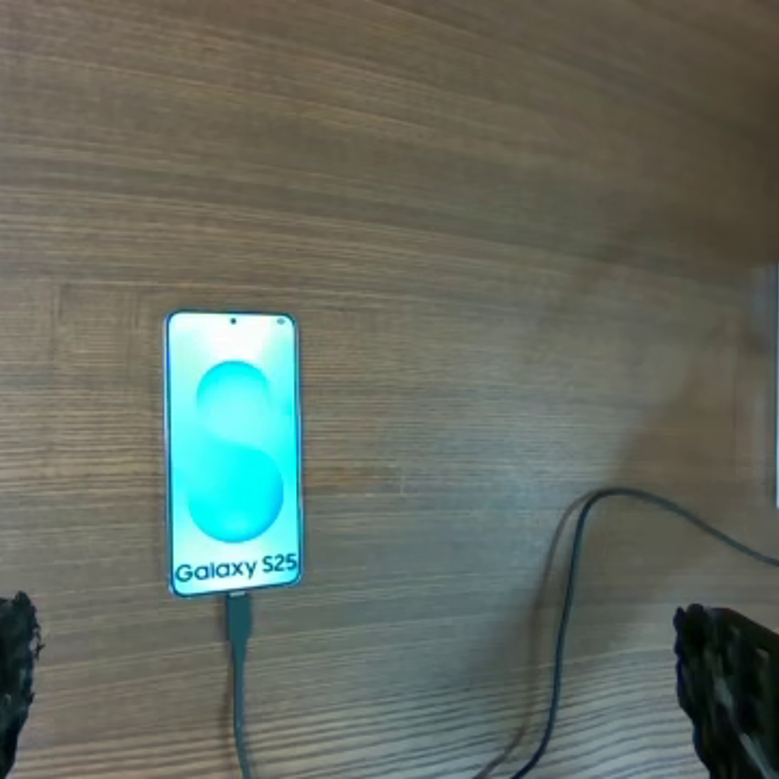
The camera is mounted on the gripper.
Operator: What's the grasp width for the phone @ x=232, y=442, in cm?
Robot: 6.9 centimetres
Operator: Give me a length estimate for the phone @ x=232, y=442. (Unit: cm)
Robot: 14.3 centimetres
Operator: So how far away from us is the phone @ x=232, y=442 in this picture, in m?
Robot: 0.368 metres
